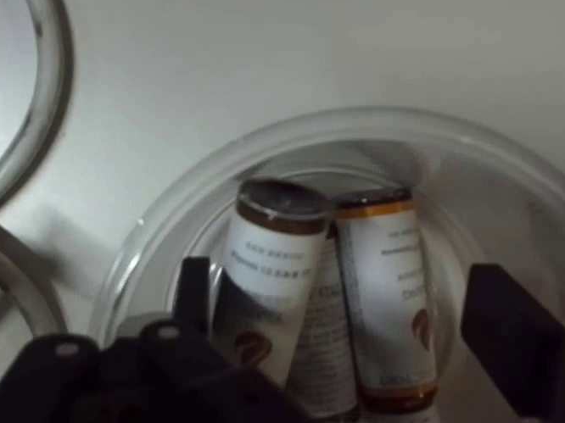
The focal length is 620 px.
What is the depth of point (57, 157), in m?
0.20
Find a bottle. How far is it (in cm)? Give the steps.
Pixel: (379, 244)
Opposite edges: (371, 191), (403, 412)
Span in the image = √((403 - 371)² + (412 - 191)²) = 223 px
True span ≈ 6.7 cm
Distance = focal length · true span / span in the image = 620 · 6.7 / 223 = 18.6 cm
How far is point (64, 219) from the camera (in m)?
0.21
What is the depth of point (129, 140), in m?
0.20
